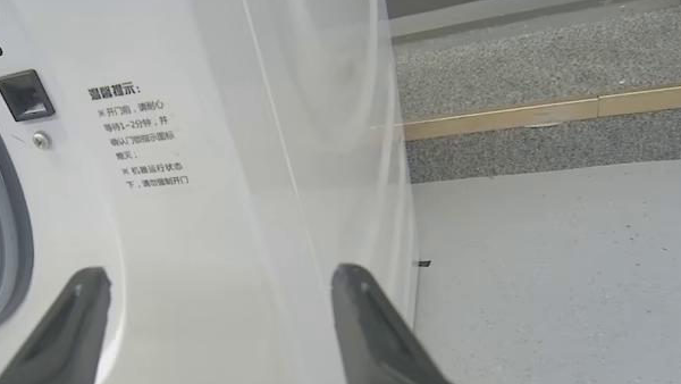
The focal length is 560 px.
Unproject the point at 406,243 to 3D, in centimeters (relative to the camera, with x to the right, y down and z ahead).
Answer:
(7.3, 6.1, 67.7)

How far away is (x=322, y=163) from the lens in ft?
1.09

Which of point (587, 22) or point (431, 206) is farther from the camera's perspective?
point (587, 22)

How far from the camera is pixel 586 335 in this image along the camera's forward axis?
2.218 feet

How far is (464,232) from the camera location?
841 mm

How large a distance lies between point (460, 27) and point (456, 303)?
57.7 centimetres

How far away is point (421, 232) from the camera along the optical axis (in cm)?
85.3

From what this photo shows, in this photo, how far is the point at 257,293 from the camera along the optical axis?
0.829 ft

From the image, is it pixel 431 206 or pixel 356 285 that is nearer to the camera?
pixel 356 285

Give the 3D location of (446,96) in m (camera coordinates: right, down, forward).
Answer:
(0.161, -0.150, 0.934)

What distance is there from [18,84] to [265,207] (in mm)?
125

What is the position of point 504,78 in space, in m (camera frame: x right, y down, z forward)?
(0.250, -0.176, 0.947)

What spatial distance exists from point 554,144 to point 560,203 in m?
0.10

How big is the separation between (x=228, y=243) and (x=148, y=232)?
1.51 inches

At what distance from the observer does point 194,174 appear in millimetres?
220

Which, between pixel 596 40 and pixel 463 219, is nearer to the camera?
pixel 463 219

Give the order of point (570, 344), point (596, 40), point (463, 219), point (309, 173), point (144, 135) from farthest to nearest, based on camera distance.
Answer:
point (596, 40), point (463, 219), point (570, 344), point (309, 173), point (144, 135)

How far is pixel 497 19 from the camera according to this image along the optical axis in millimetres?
1086

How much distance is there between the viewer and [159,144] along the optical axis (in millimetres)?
214

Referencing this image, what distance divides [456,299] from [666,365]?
8.57 inches

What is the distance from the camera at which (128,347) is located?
0.29 metres

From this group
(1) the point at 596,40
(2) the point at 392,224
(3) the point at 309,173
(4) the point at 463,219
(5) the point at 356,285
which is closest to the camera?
(5) the point at 356,285

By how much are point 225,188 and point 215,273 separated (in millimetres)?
49
